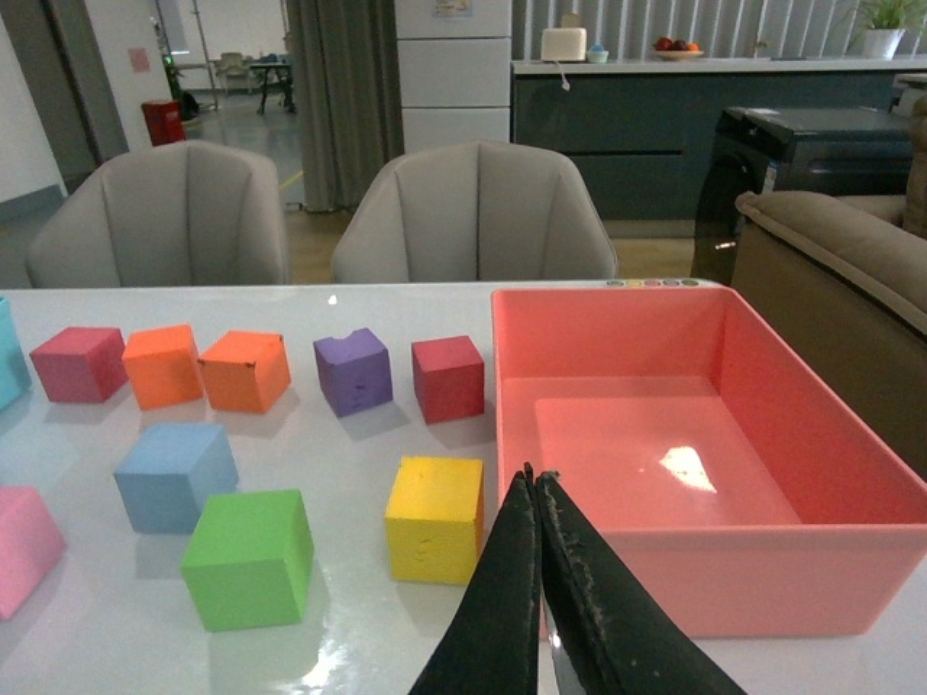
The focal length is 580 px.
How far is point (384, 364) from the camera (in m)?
0.570
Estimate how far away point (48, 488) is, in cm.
49.5
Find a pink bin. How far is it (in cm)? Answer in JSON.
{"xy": [869, 565], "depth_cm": 31.7}
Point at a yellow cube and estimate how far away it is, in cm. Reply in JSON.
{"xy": [435, 517], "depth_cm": 37.0}
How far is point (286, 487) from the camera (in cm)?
49.3
